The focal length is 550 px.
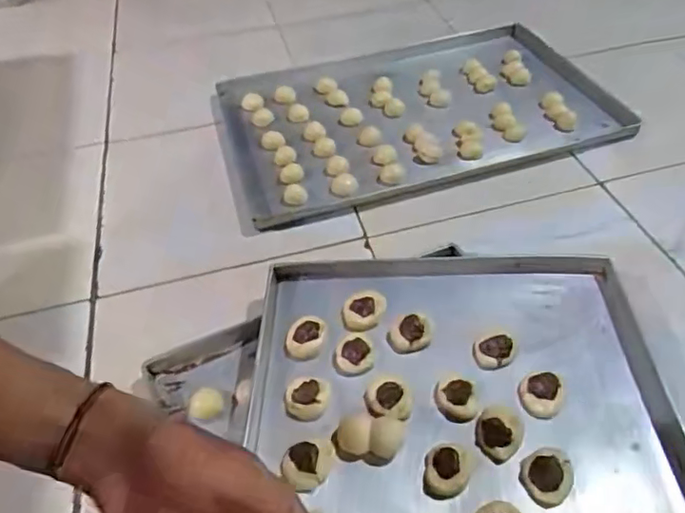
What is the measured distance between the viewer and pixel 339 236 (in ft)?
2.723

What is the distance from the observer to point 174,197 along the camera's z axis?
3.319ft

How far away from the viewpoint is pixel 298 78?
1.150 metres

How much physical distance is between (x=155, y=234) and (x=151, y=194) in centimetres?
9.7

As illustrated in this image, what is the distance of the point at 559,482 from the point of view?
0.523 meters

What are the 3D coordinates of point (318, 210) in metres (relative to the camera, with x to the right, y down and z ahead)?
(-0.036, -0.072, 0.848)

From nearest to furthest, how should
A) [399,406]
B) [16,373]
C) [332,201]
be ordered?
[16,373] < [399,406] < [332,201]

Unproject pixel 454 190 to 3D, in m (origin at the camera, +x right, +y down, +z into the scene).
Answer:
(0.184, -0.109, 0.886)

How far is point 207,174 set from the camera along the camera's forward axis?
102.1 cm

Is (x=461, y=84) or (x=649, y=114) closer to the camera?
(x=461, y=84)

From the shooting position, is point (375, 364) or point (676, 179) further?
point (676, 179)

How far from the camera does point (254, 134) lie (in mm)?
1037

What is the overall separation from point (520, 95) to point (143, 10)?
3.762 ft

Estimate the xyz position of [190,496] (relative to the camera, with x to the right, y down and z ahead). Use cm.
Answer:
(-8.0, 12.8, 29.6)

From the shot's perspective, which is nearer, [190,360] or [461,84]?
[190,360]

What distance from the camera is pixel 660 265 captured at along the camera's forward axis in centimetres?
74.1

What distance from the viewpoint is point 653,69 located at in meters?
1.252

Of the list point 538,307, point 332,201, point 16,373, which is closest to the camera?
point 16,373

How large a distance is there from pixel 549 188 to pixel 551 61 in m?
0.481

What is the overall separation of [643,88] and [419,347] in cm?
103.0

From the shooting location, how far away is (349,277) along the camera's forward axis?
2.380 ft

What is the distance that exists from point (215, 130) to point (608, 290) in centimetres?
75.3

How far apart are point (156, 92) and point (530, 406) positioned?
5.059 feet
